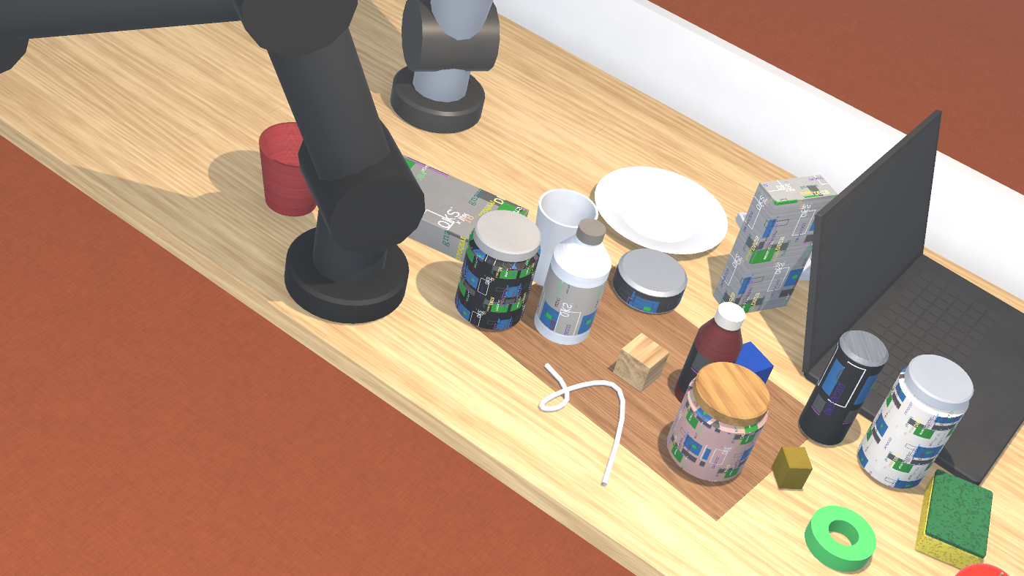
proximity winner the jar at (916, 421) vs the spot at (971, 90): jar at (916, 421)
range delta the spot at (960, 154) minus the block at (791, 467) (feet): 6.4
line length the spot at (468, 419) to the jar at (916, 421) (feet): 1.5
viewer distance to the spot at (468, 419) (feet): 4.4
depth to the spot at (859, 31) (feet): 12.1
depth reading for the spot at (855, 518) (feet): 4.4
